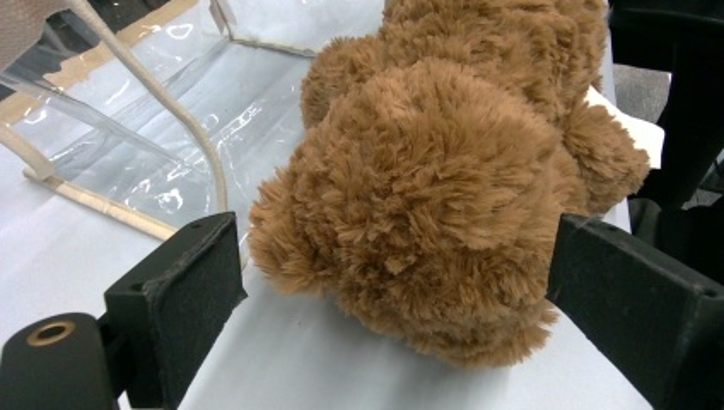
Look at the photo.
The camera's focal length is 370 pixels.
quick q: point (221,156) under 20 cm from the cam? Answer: No
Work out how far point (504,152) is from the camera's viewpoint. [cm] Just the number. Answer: 12.2
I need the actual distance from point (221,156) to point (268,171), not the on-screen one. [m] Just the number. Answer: 0.047
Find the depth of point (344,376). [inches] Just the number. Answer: 7.6
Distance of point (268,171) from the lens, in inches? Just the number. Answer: 11.4
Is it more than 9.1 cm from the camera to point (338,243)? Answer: Yes
